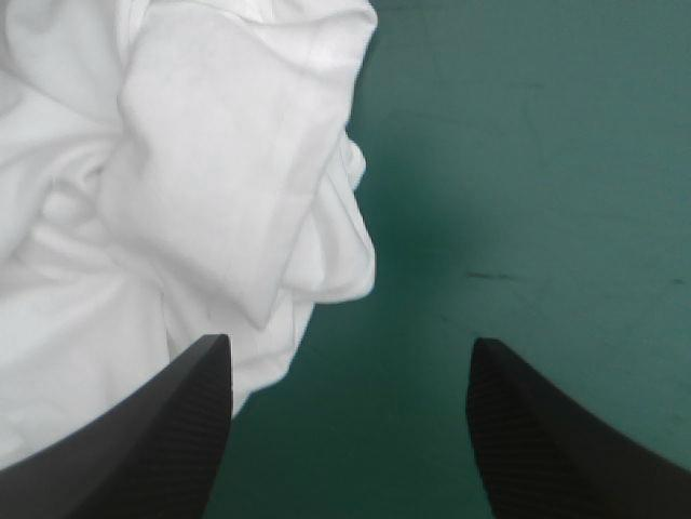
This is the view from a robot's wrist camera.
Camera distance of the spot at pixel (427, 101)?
Approx. 21.6 cm
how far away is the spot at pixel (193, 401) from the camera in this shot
Approx. 9.5 cm
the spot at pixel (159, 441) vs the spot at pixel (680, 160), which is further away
The spot at pixel (680, 160)
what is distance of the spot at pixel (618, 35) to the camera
Approx. 20.8 cm
